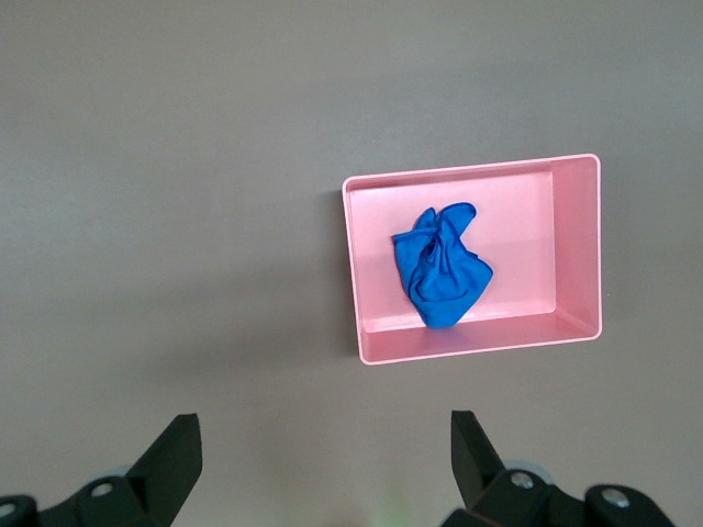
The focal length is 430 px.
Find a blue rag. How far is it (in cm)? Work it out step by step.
Location: (445, 277)
Edges: (428, 208), (458, 318)
Apparent size = √((458 − 428)² + (318 − 208)²) = 114 px
True size ≈ 16.6 cm
Distance = focal length × true size / apparent size = 430 × 16.6 / 114 = 62.6 cm
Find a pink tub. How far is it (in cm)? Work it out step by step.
Location: (535, 227)
Edges: (351, 271), (598, 248)
Apparent size = √((598 − 351)² + (271 − 248)²) = 248 px
True size ≈ 33.2 cm
Distance = focal length × true size / apparent size = 430 × 33.2 / 248 = 57.6 cm
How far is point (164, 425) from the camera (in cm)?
65.6
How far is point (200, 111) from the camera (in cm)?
58.5
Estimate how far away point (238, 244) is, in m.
0.616
